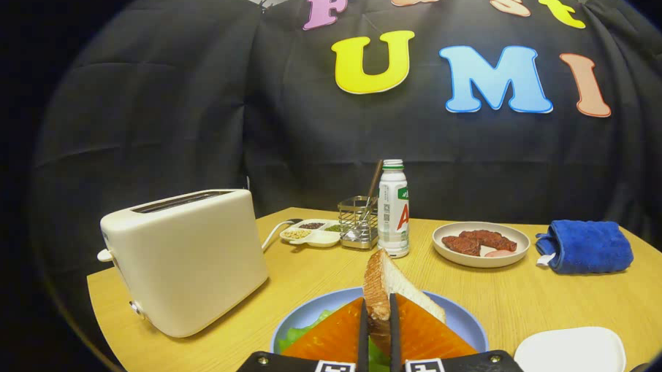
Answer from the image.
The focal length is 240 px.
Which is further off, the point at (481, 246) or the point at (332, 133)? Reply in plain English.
Of the pair the point at (481, 246) and the point at (332, 133), the one farther out is the point at (332, 133).
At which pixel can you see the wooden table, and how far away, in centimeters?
(546, 300), 17.7 centimetres
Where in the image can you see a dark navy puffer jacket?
There isn't a dark navy puffer jacket in this view.
